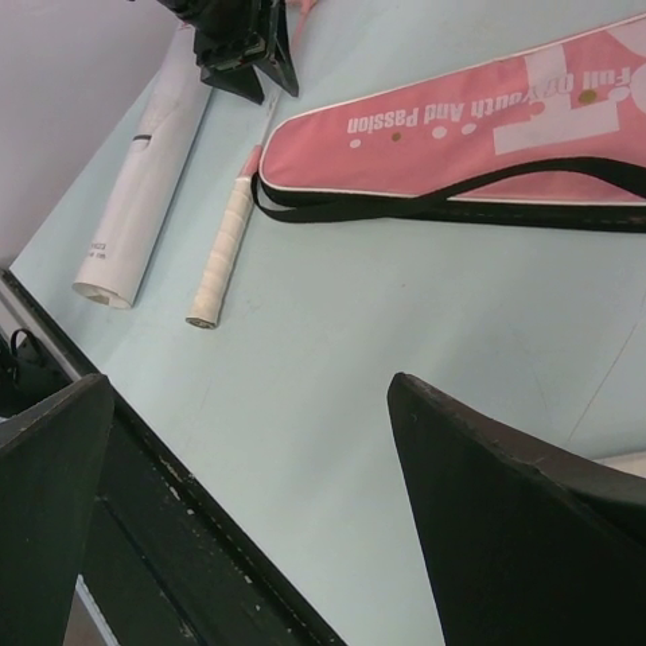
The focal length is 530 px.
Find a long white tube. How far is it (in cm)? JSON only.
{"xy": [111, 272], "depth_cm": 54.0}
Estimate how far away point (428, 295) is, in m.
0.415
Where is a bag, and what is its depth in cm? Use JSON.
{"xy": [551, 135], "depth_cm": 39.8}
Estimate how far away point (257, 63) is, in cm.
50.8
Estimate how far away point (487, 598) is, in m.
0.088
